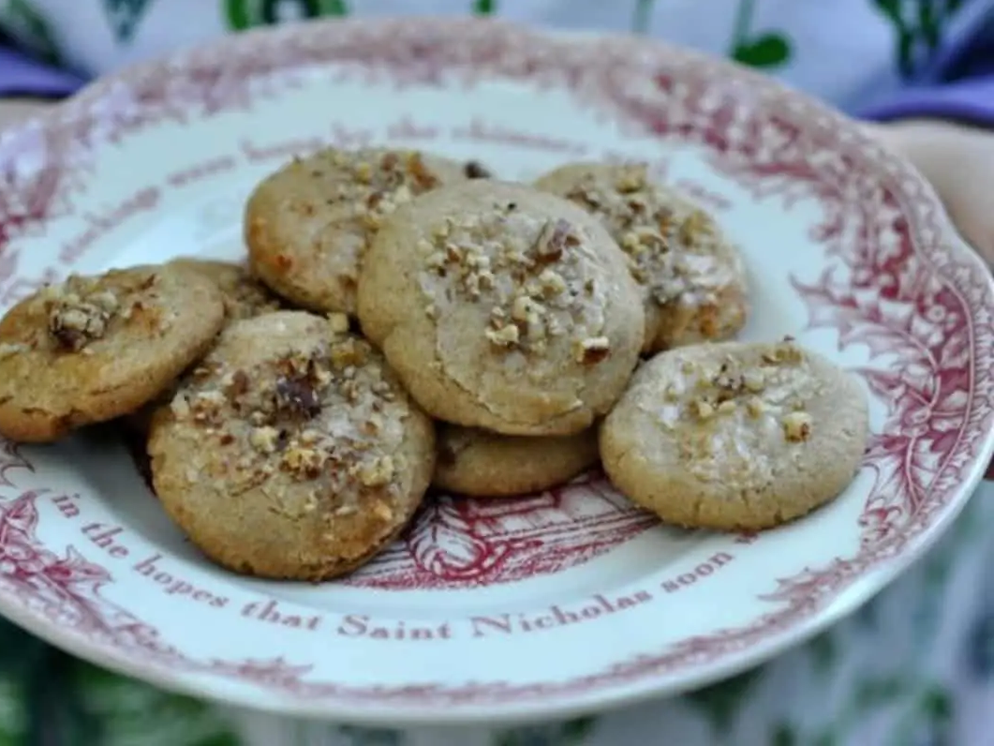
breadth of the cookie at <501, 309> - 0.060 m
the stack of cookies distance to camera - 0.409 m
